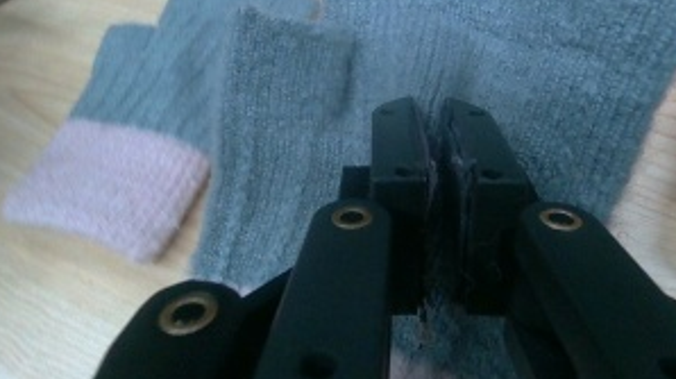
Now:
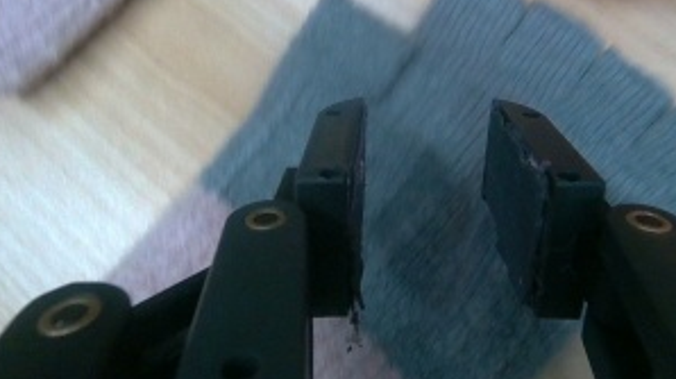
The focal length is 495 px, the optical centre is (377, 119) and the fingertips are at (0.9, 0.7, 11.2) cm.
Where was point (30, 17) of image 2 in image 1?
[155, 203]
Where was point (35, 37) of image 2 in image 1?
[161, 216]
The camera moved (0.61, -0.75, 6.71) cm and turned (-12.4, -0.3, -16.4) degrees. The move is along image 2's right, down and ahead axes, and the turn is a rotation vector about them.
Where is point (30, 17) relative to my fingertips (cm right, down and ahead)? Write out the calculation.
In image 1: (155, 203)
Lens distortion: small
With the camera's turn undone = (155, 203) rotated by (12.4, 0.3, 16.4) degrees = (159, 31)
Parallax in x = 159 - 30 = 129 px
Pixels from centre = 159 - 377 = -218 px
Depth = (focal length * move right - pixels from centre * move ahead) / parallax = (495 * 0.61 - (-218) * 6.71) / 129 = (301.95 - (-1462.78)) / 129 = 1764.73 / 129 = 13.7 cm
Right of the camera ~ -9.8 cm
Down from the camera ~ -2.9 cm
From the fingertips = (right, down, depth) - fingertips = (-9.8, -2.9, 13.7) - (0.9, 0.7, 11.2) = (-10.7, -3.6, 2.5) cm
Between the fingers? no
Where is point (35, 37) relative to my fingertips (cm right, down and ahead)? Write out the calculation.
In image 1: (161, 216)
Lens distortion: small
With the camera's turn undone = (161, 216) rotated by (12.4, 0.3, 16.4) degrees = (162, 45)
Parallax in x = 162 - 35 = 127 px
Pixels from centre = 162 - 377 = -215 px
Depth = (focal length * move right - pixels from centre * move ahead) / parallax = (495 * 0.61 - (-215) * 6.71) / 127 = (301.95 - (-1442.65)) / 127 = 1744.6 / 127 = 13.7 cm
Right of the camera = (x - centre x) * depth / focal length = (35 - 377) * 13.7 / 495 = -9.5 cm
Down from the camera = (y - centre y) * depth / focal length = (37 - 119) * 13.7 / 495 = -2.3 cm
From the fingertips = (right, down, depth) - fingertips = (-9.5, -2.3, 13.7) - (0.9, 0.7, 11.2) = (-10.4, -3.0, 2.5) cm
Between the fingers? no
